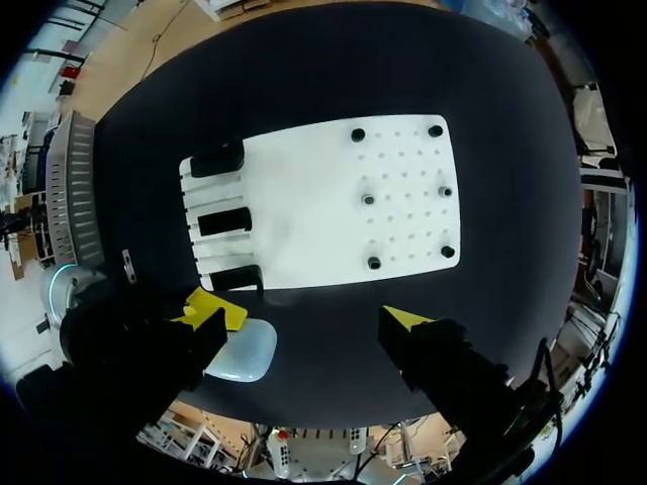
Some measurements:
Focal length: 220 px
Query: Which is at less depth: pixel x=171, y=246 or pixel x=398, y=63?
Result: Pixel x=398, y=63
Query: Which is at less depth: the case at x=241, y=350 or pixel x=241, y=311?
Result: The case at x=241, y=350
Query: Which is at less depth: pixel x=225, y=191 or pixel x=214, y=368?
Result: Pixel x=214, y=368
